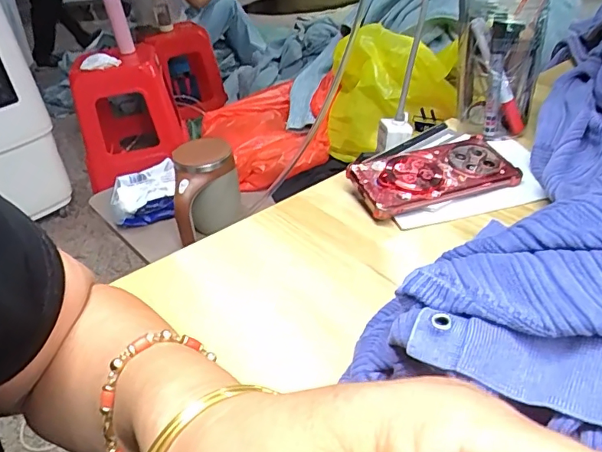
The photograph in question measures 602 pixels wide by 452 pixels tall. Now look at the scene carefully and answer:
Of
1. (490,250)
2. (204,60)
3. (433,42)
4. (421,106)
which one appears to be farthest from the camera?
(204,60)

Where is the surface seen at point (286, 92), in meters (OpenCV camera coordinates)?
(-0.029, -0.263, 0.966)

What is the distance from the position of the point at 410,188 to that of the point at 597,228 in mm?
245

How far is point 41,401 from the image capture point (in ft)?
0.779

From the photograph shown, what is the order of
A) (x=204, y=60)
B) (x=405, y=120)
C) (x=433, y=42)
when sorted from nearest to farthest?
(x=405, y=120)
(x=433, y=42)
(x=204, y=60)

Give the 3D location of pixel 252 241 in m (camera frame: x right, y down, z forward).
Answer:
(-0.047, 0.015, 0.475)

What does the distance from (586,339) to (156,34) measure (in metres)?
2.395

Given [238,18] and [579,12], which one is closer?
[579,12]

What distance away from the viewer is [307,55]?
6.574 ft

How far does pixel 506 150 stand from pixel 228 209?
1.278ft

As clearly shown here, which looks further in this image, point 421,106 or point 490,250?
point 421,106

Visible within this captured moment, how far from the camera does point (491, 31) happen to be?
0.533 meters

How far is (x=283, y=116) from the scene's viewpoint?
974mm

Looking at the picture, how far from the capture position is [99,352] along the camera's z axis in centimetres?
22.2

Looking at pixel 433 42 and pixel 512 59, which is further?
pixel 433 42

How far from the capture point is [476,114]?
61.8 centimetres

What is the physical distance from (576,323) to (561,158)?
1.054 feet

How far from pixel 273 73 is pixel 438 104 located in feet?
4.754

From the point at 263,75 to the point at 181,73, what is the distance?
17.51 inches

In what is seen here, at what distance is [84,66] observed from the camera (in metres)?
1.679

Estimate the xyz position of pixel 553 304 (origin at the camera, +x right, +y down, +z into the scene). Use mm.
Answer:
(115, 36, 223)

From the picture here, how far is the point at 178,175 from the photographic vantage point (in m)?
0.708

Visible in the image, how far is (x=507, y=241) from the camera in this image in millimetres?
261
